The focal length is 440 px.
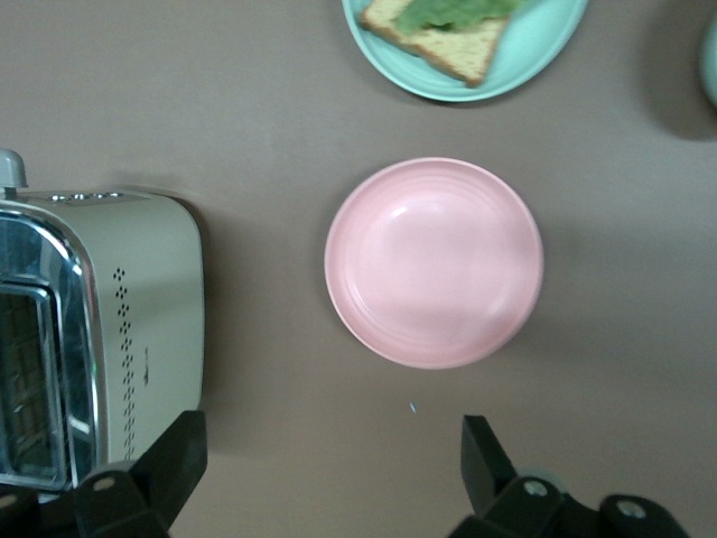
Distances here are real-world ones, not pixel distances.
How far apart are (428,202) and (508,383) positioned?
7.99 inches

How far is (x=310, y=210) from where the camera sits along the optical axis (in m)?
0.427

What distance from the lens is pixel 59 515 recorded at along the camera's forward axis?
10.1 cm

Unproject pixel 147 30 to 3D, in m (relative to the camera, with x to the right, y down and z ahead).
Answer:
(-0.202, -0.228, 0.404)

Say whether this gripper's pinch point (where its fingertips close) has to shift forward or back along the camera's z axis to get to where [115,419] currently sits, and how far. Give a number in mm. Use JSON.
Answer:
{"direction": "forward", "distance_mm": 148}

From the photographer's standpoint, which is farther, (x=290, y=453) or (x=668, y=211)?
(x=290, y=453)

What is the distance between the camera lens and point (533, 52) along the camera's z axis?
0.363 meters

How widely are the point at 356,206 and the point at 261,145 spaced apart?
110 mm

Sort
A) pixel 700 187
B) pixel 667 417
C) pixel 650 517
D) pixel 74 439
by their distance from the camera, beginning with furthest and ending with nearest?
1. pixel 667 417
2. pixel 700 187
3. pixel 74 439
4. pixel 650 517

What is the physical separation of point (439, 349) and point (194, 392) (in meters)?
0.253

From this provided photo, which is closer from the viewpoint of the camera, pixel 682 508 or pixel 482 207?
pixel 482 207

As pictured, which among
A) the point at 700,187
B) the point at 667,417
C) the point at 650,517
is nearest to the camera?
the point at 650,517

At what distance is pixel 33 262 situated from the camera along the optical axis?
271 mm

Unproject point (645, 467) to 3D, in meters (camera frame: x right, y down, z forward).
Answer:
(0.295, 0.202, 0.447)

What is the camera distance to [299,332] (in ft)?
1.494

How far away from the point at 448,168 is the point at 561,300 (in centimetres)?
16.9

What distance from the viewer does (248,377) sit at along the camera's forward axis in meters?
0.472

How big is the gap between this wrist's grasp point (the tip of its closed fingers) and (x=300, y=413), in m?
0.329

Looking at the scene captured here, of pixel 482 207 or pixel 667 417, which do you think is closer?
pixel 482 207

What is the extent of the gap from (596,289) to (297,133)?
12.69 inches

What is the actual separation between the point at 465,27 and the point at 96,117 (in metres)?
0.358

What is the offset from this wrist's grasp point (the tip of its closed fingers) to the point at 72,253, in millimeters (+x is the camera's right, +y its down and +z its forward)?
(-172, -75, 106)

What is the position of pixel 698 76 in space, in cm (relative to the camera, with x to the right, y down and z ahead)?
(28.5, -16.7, 36.6)

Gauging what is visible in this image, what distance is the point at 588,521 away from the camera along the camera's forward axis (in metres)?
0.099

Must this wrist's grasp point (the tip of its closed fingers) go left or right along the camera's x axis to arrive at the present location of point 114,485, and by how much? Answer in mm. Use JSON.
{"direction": "left", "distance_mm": 49}

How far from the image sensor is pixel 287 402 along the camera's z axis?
47.5cm

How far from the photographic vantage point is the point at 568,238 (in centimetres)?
40.7
